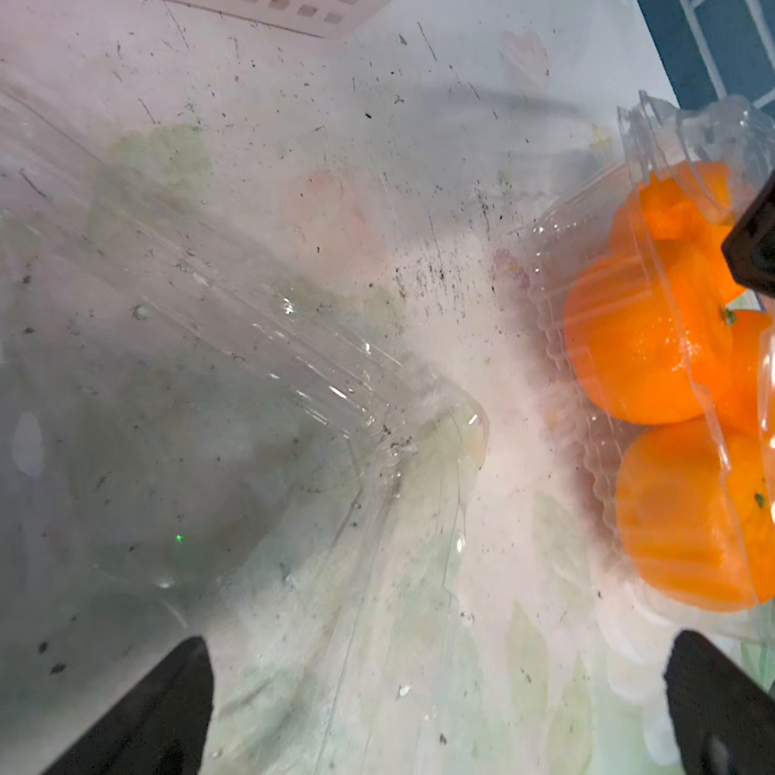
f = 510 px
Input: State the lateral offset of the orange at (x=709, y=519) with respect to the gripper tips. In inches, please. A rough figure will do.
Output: right by 4in
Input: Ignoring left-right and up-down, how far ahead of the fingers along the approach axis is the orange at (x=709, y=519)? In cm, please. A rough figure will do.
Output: about 8cm
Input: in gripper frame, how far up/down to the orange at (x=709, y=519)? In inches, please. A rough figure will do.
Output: down by 2in
